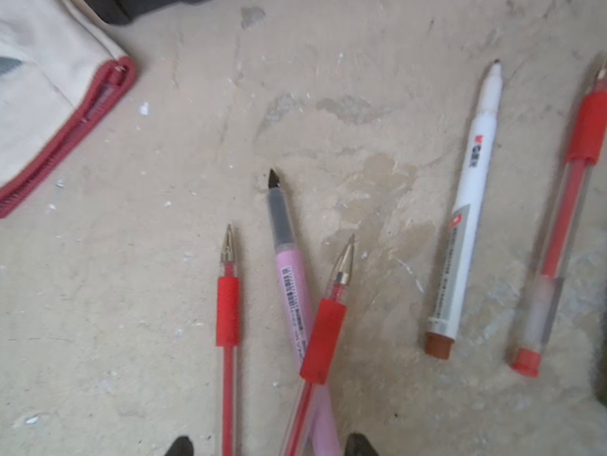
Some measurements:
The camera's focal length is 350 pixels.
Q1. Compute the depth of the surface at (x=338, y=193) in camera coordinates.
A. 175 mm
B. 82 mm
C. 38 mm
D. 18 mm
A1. A

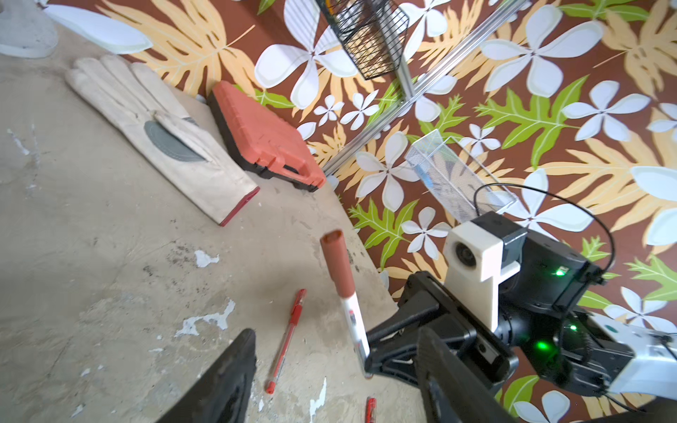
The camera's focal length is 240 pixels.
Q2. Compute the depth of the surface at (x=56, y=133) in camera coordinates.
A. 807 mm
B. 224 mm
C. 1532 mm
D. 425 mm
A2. B

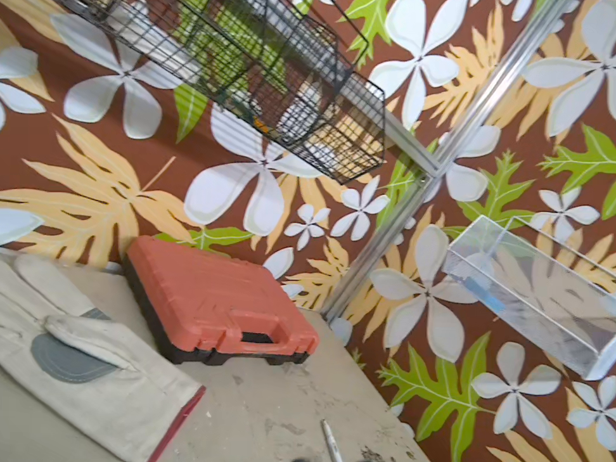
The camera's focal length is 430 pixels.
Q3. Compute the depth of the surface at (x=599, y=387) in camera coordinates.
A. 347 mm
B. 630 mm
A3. B

